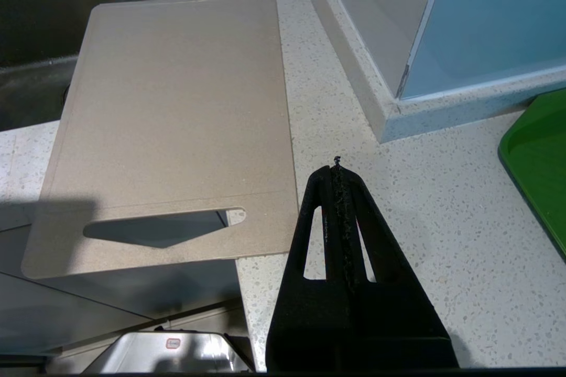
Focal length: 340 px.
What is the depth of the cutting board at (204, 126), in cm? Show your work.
Actual span ≈ 26.0 cm
Opposite edges: (55, 143), (287, 118)
Apparent span = √((287 − 55)² + (143 − 118)²) = 233 px
Distance from the camera = focal length × actual span ÷ apparent span = 340 × 26.0 ÷ 233 = 37.9 cm
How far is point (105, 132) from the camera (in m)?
0.376
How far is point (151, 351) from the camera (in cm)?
79.9
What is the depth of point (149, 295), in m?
0.750
